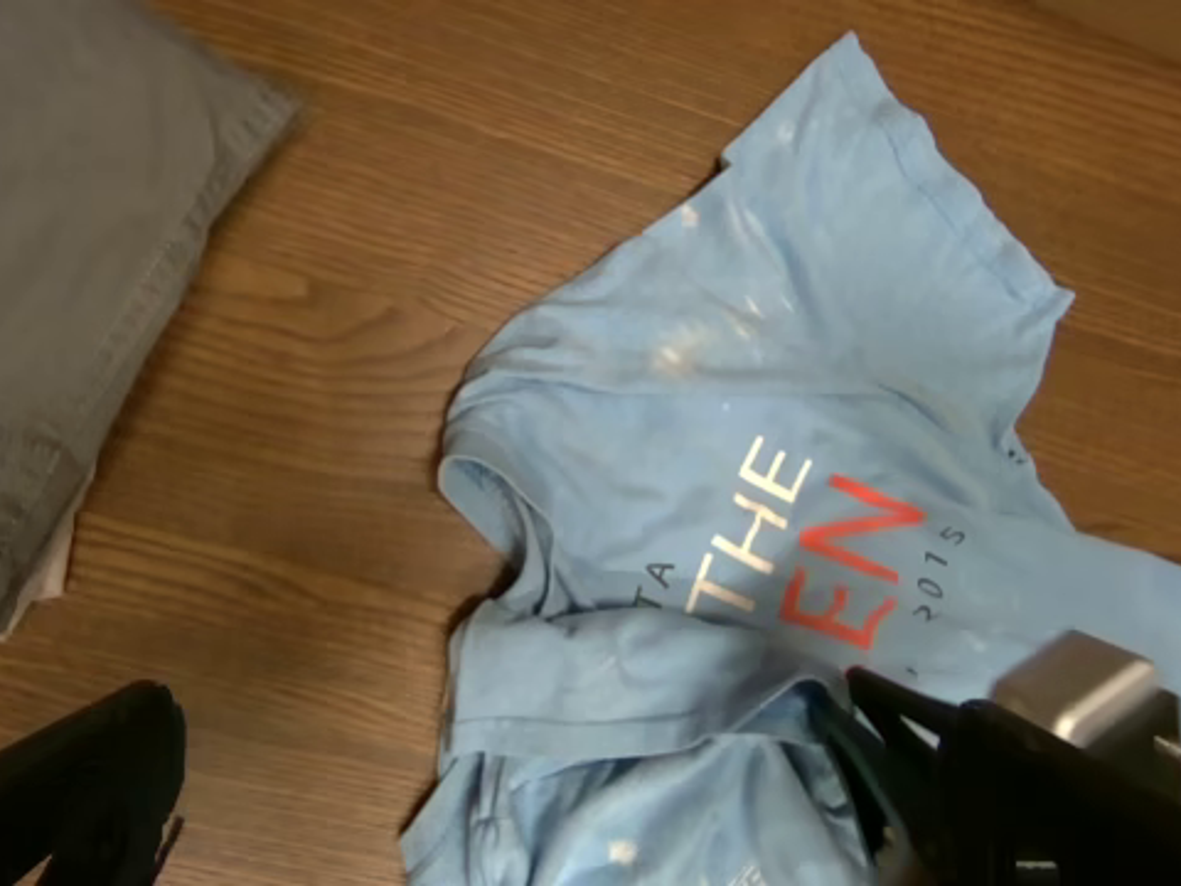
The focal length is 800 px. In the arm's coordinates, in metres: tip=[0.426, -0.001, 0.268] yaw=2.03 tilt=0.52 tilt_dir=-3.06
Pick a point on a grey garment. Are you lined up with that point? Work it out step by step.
Grey garment: pixel (25, 139)
Going straight down, the gripper lands at: (438, 533)
Error right in the image ≈ -0.143 m
Error up in the image ≈ 0.138 m
Image right, in the arm's axes = (cos(yaw), sin(yaw)) = (cos(2.03), sin(2.03)) = (-0.443, 0.896)
Image up, in the arm's axes = (-sin(yaw), cos(yaw)) = (-0.896, -0.443)
Move = error right · image right + error up · image up = -0.143 · (-0.443, 0.896) + 0.138 · (-0.896, -0.443) = (-0.060, -0.189) m
New position = tip + move = (0.426, -0.001) + (-0.060, -0.189) = (0.366, -0.190) m
Distance to move = √((-0.060)² + (-0.189)²) = 0.198 m
Lined up (within 0.02 m)? 0.198 ≥ 0.02, so no
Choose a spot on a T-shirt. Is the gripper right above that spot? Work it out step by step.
T-shirt: pixel (741, 476)
Going straight down, the gripper lands at: (438, 533)
Error right in the image ≈ 0.144 m
Error up in the image ≈ 0.027 m
Image right, in the arm's axes = (cos(yaw), sin(yaw)) = (cos(2.03), sin(2.03)) = (-0.443, 0.896)
Image up, in the arm's axes = (-sin(yaw), cos(yaw)) = (-0.896, -0.443)
Move = error right · image right + error up · image up = 0.144 · (-0.443, 0.896) + 0.027 · (-0.896, -0.443) = (-0.088, 0.117) m
New position = tip + move = (0.426, -0.001) + (-0.088, 0.117) = (0.338, 0.116) m
Distance to move = √((-0.088)² + 0.117²) = 0.146 m
Lined up (within 0.02 m)? 0.146 ≥ 0.02, so no
